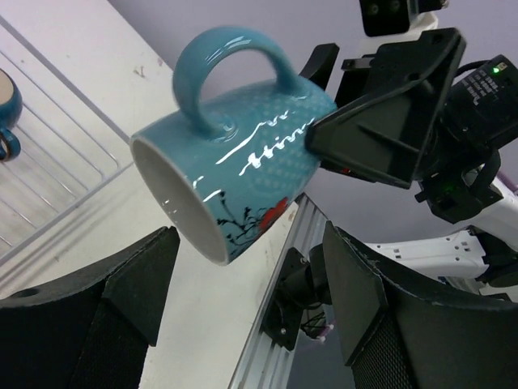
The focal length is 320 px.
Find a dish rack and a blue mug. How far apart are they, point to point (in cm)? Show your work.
Dish rack: pixel (74, 149), depth ≈ 42.8 cm
Blue mug: pixel (225, 162), depth ≈ 13.5 cm
Offset in the image plane ≈ 24.8 cm
Depth offset = 42.8 - 13.5 = 29.3 cm
Straight-line distance = sqrt(offset in the image plane^2 + depth offset^2) = sqrt(24.8^2 + 29.3^2) = 38.4 cm
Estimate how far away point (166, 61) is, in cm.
73.6
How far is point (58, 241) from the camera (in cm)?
36.0
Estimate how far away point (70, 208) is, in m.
0.384
